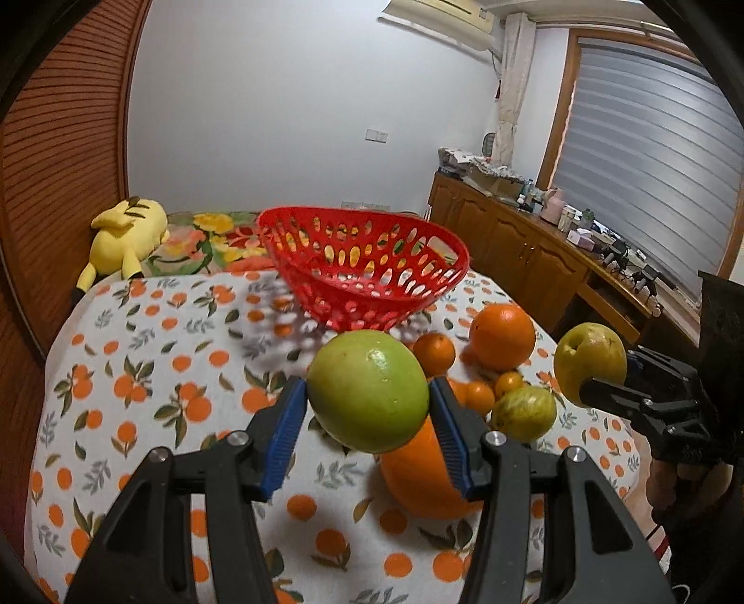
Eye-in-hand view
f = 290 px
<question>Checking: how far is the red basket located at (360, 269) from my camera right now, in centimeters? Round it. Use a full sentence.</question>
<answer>The depth of the red basket located at (360, 269) is 42 centimeters.</answer>
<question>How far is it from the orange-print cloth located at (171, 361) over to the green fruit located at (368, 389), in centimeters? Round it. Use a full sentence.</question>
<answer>In the real scene, the orange-print cloth located at (171, 361) and the green fruit located at (368, 389) are separated by 23 centimeters, point to point.</answer>
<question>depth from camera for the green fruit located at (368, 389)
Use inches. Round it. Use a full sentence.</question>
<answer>The distance between the lens and the green fruit located at (368, 389) is 4 inches.</answer>
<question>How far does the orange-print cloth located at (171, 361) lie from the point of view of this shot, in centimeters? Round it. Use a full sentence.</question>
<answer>From the lens, the orange-print cloth located at (171, 361) is about 23 centimeters away.</answer>
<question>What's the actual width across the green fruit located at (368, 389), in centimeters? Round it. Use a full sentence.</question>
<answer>The green fruit located at (368, 389) has a width of 5 centimeters.</answer>
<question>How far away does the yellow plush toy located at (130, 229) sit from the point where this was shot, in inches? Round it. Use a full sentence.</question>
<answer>The yellow plush toy located at (130, 229) lies at roughly 24 inches from the camera.</answer>
